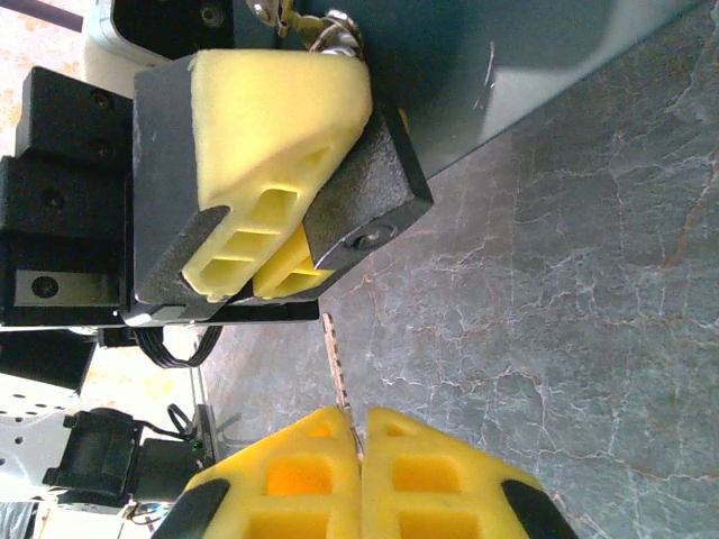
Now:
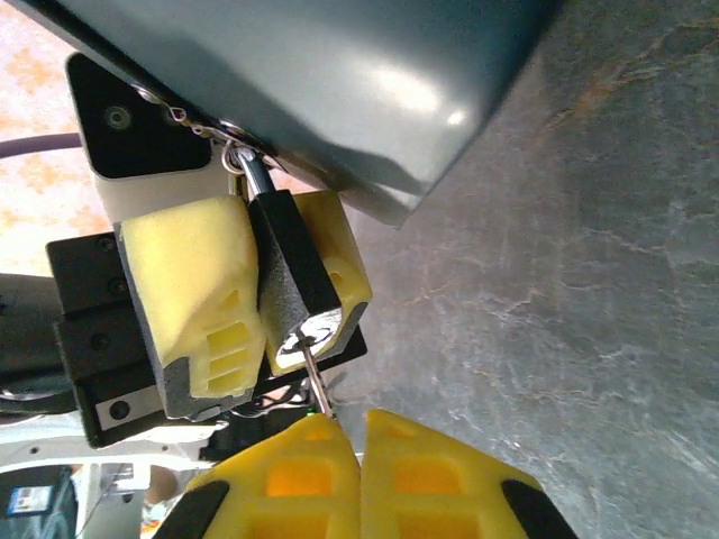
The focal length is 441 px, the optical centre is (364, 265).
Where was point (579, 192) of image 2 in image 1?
[535, 149]
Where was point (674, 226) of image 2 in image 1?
[616, 150]
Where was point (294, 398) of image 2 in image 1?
[180, 429]
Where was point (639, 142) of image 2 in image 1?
[588, 101]
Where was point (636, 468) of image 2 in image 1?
[582, 348]
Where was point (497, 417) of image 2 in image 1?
[439, 363]
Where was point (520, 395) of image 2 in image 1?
[467, 332]
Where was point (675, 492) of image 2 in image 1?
[617, 352]
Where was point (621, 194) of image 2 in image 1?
[572, 140]
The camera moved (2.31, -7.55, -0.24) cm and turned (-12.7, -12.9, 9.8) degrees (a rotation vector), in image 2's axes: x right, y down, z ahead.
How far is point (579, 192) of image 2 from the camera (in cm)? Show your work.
Match in image 1: (535, 149)
Lens distortion: small
Corrected for the turn = (535, 149) rotated by (12.7, 12.9, -9.8) degrees = (650, -33)
Parallax in y = -33 − 192 = -225 px
Pixels from centre = -33 − 265 = -298 px
Depth = (focal length × move down − pixels from centre × move ahead) ÷ parallax = (441 × (-7.55) − (-298) × (-0.24)) ÷ (-225) = (-3329.55 − 71.52) ÷ (-225) = -3401.07 ÷ (-225) = 15.1 cm
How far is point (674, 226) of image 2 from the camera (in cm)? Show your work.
Match in image 1: (616, 150)
Lens distortion: small
Corrected for the turn = (616, 150) rotated by (12.7, 12.9, -9.8) degrees = (769, -64)
Parallax in y = -64 − 226 = -290 px
Pixels from centre = -64 − 265 = -329 px
Depth = (focal length × move down − pixels from centre × move ahead) ÷ parallax = (441 × (-7.55) − (-329) × (-0.24)) ÷ (-290) = (-3329.55 − 78.96) ÷ (-290) = -3408.51 ÷ (-290) = 11.8 cm
